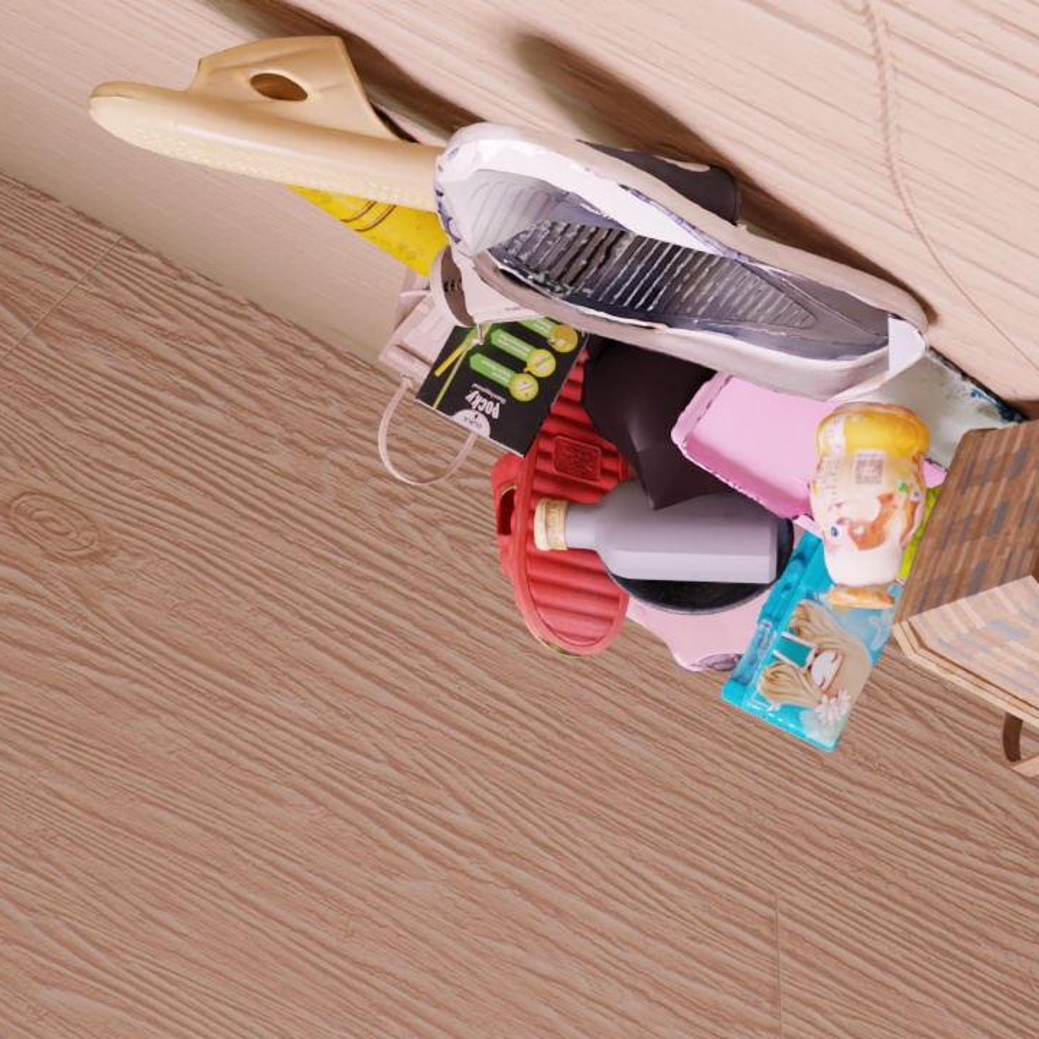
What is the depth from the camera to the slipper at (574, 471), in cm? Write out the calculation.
Edge pixels: (580, 357), (580, 656)
Real size across the line of sight ≈ 21.8 cm
Apparent size = 656 − 357 = 299 px
Focal length ≈ 1320 px
Distance = focal length × real size / apparent size = 1320 × 21.8 / 299 = 96.2 cm
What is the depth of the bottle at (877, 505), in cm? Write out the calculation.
Edge pixels: (869, 403), (869, 607)
Real size across the line of sight ≈ 11.1 cm
Apparent size = 607 − 403 = 204 px
Distance = focal length × real size / apparent size = 1320 × 11.1 / 204 = 71.8 cm
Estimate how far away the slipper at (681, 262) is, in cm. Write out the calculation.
Edge pixels: (434, 199), (928, 321)
Real size across the line of sight ≈ 24.7 cm
Apparent size = √((928 − 434)² + (321 − 199)²) = 509 px
Distance = focal length × real size / apparent size = 1320 × 24.7 / 509 = 64.1 cm
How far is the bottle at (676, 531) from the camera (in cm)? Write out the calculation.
Edge pixels: (535, 514), (779, 550)
Real size across the line of sight ≈ 16.6 cm
Apparent size = √((779 − 535)² + (550 − 514)²) = 247 px
Distance = focal length × real size / apparent size = 1320 × 16.6 / 247 = 88.7 cm
